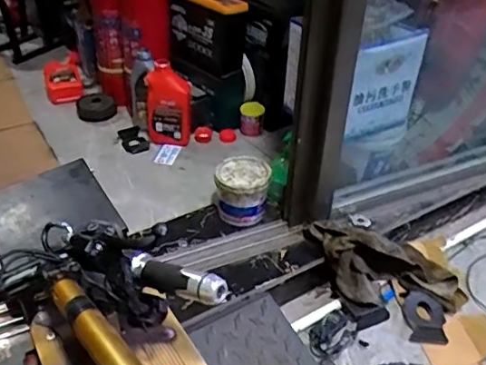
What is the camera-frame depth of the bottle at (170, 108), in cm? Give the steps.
Edge pixels: (167, 60), (166, 144)
Real span across the view ≈ 21.7 cm
Span in pixels = √((167 - 166)² + (144 - 60)²) = 84 px
Focal length ≈ 540 px
Distance = focal length · real span / span in pixels = 540 · 21.7 / 84 = 139.5 cm
